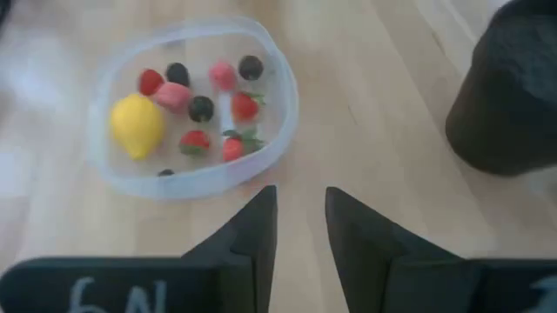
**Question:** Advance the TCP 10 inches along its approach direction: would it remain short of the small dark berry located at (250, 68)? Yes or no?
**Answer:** no

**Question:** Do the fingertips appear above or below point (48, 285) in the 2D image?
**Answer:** The fingertips appear above point (48, 285) in the 2D image.

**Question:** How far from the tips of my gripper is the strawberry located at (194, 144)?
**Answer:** About 6.3 inches.

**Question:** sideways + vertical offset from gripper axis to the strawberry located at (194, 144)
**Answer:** It's 3.3 inches left and 0.8 inches down in the gripper's frame.

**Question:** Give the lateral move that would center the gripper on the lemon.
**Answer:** My estimate is 5.2 inches left.

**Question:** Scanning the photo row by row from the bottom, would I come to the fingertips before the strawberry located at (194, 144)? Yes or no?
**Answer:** Yes.

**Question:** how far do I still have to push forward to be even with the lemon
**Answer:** Roughly 5.4 inches.

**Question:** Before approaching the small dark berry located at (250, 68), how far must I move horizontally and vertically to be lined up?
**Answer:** Translate 1.5 inches left and 1.6 inches up.

